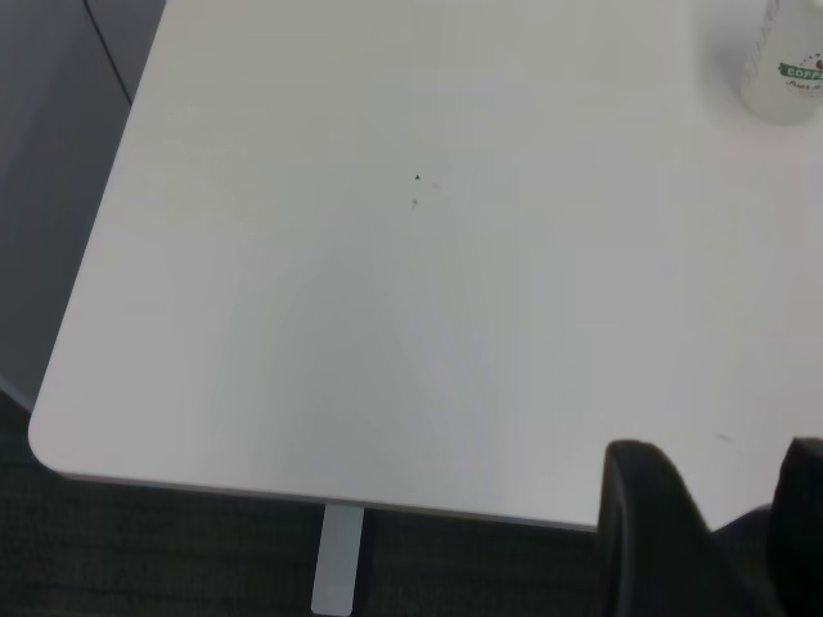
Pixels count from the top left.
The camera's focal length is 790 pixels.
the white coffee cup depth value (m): 0.549
